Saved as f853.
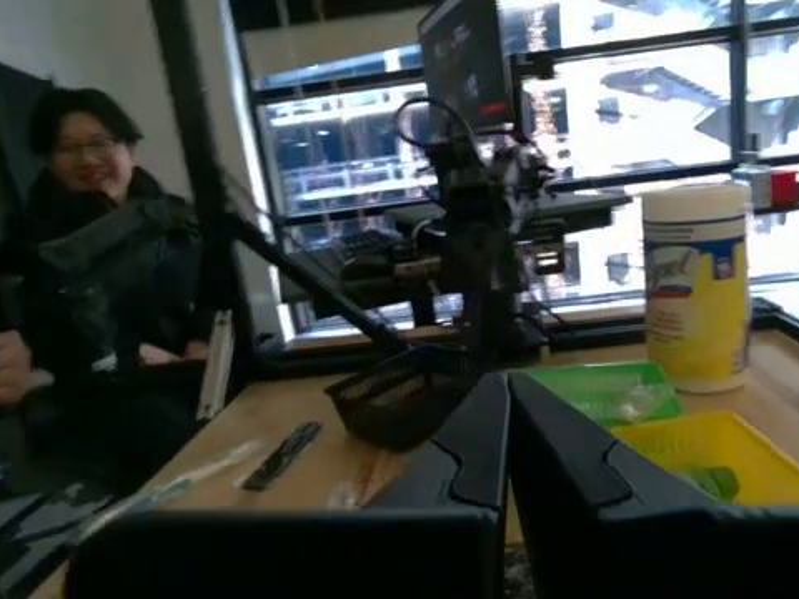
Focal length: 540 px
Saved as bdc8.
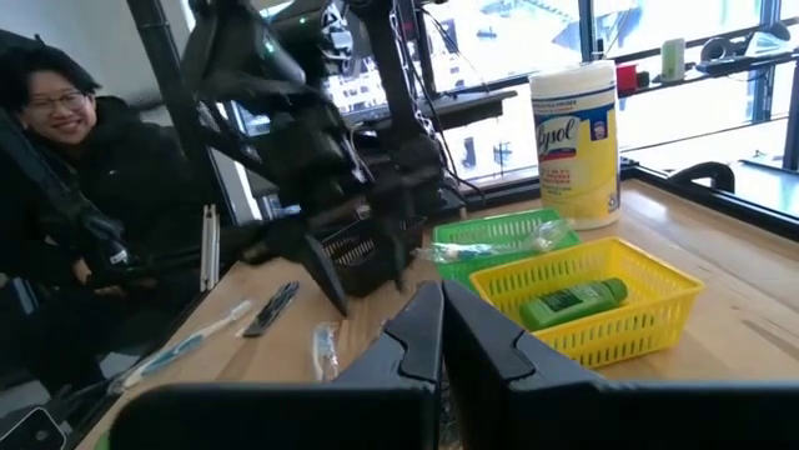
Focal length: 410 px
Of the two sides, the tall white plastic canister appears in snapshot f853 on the right.
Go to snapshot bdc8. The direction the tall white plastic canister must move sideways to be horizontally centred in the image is left.
